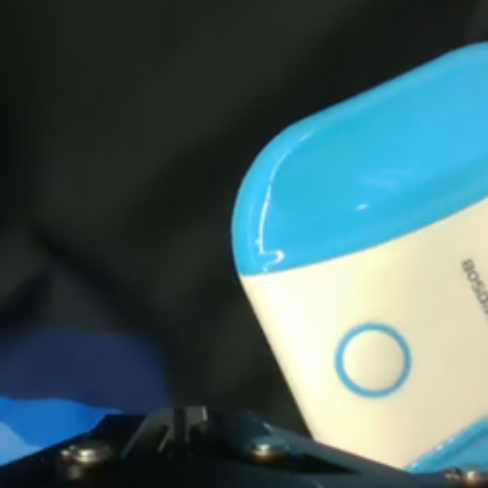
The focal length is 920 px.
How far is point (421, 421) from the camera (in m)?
0.328
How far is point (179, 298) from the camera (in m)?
0.348
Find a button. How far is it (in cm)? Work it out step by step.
Pixel: (376, 349)
Opposite edges: (337, 360), (409, 360)
Size in pixels = 409 - 337 = 72 px
Physical size ≈ 2.5 cm
Distance from the camera = focal length × physical size / size in pixels = 920 × 2.5 / 72 = 31.9 cm
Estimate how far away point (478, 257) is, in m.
0.331
